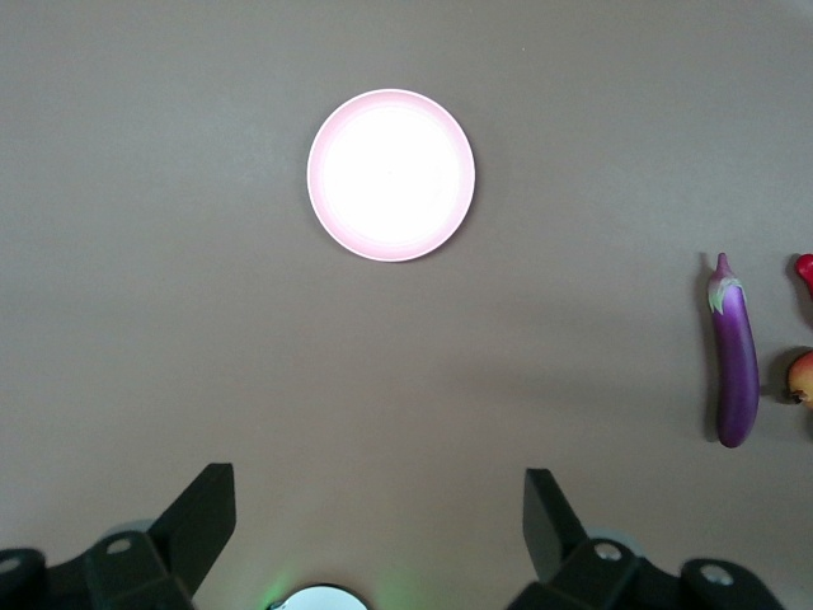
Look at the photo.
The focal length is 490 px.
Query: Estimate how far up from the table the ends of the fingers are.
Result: 47.1 cm
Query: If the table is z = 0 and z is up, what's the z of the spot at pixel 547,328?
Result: 0.0 cm
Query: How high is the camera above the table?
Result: 62.1 cm
